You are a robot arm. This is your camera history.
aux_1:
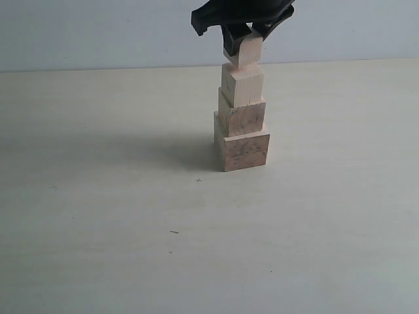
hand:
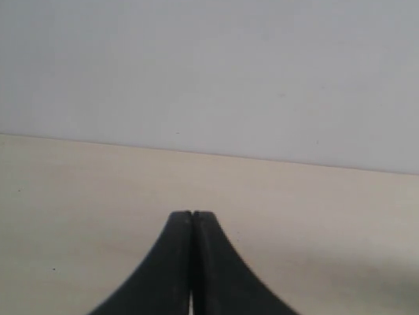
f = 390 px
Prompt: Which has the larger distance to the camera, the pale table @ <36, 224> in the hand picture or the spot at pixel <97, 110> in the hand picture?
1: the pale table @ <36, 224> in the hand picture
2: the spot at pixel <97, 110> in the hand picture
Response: 2

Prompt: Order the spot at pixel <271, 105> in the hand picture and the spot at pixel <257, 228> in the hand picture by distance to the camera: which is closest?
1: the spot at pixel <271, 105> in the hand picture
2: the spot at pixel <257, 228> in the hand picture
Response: 2

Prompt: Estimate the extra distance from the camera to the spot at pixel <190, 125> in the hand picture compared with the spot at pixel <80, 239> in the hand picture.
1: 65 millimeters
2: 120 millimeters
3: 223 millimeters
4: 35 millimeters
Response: 3

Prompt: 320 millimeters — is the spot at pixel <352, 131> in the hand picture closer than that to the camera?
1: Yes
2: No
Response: 2

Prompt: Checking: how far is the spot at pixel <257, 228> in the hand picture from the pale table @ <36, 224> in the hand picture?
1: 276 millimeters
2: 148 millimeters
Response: 1

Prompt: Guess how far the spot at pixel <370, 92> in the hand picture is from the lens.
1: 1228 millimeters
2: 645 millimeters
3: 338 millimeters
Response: 2

